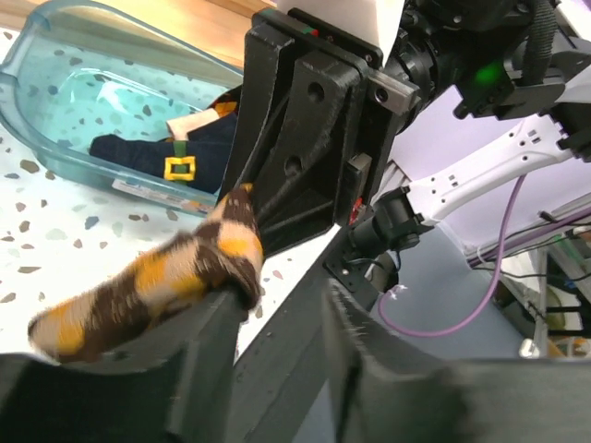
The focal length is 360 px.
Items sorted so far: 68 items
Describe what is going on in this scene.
A black and white robot arm is reaching over a speckled white surface, with a brown and yellow patterned piece of fabric at its gripper. Nearby is a see-through teal container with dark fabric inside, and blurry dark gripper fingers show at the bottom of the view.
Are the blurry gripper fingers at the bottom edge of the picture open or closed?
The gripper is open, with a gap between its fingers.
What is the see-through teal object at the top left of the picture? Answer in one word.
Container
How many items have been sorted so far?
So far, 68 items have been sorted.
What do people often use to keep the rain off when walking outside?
An umbrella
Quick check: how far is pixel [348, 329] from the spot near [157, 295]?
My estimate is 7.9 cm.
